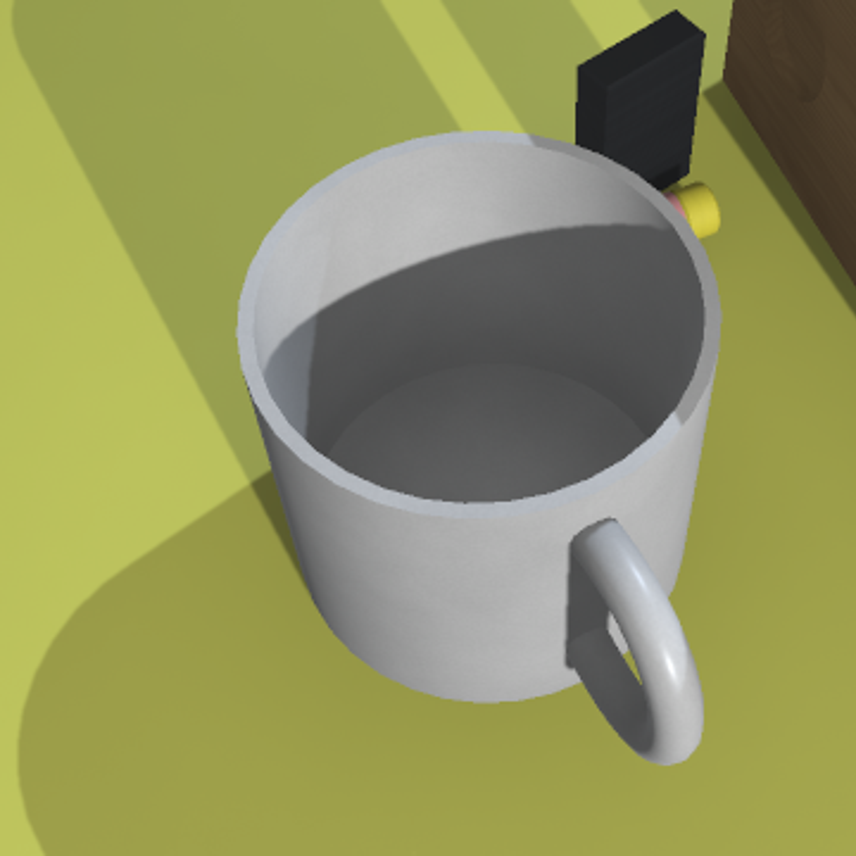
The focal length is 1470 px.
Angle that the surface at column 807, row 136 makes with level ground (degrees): 90°
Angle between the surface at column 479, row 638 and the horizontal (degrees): 90°
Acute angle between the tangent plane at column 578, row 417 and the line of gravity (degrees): 90°
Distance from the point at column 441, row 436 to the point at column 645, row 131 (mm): 93 mm
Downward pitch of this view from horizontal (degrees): 57°
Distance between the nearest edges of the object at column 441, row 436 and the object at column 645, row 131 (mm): 46 mm
